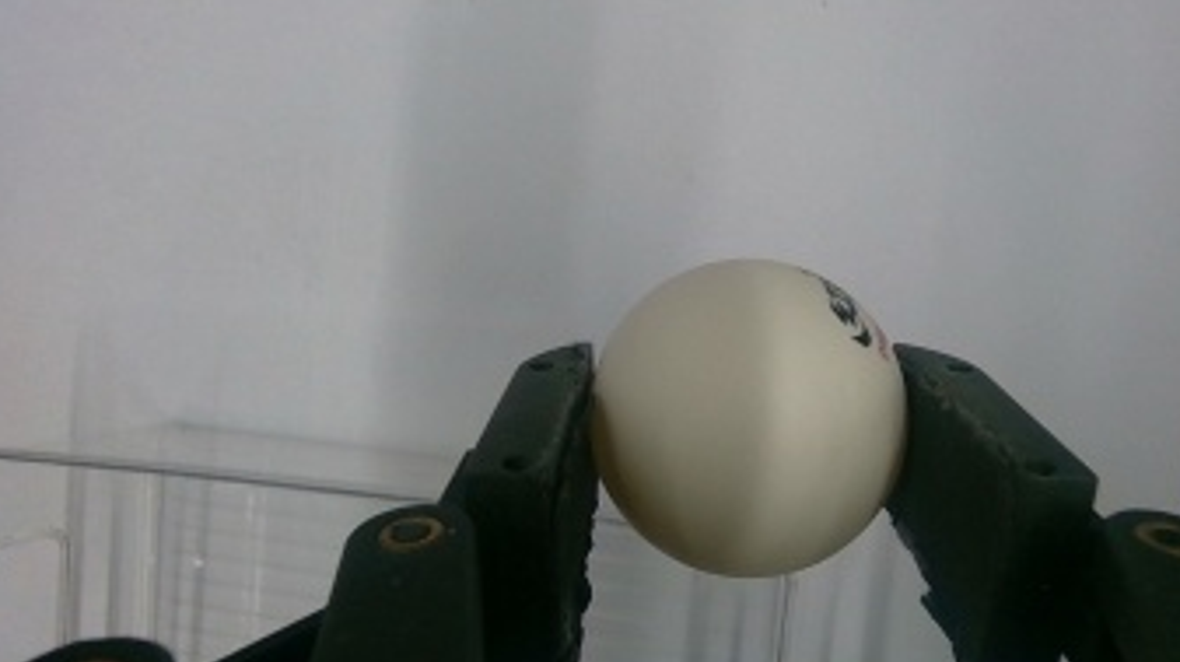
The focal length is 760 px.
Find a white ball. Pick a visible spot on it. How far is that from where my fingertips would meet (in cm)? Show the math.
Where the fingertips would meet: pixel (740, 408), depth ≈ 11.4 cm
White ball: pixel (751, 404), depth ≈ 7.2 cm
Ahead = object depth − fingertip depth = 7.2 − 11.4 = -4.2 cm
Right of the fingertips ≈ -0.2 cm
Down from the fingertips ≈ -0.3 cm
Straight-line distance = √(ahead² + right² + down²) = √((-4.2)² + (-0.2)² + (-0.3)²) = 4.2 cm
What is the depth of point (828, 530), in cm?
7.7
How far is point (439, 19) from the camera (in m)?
0.279
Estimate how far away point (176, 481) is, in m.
0.305
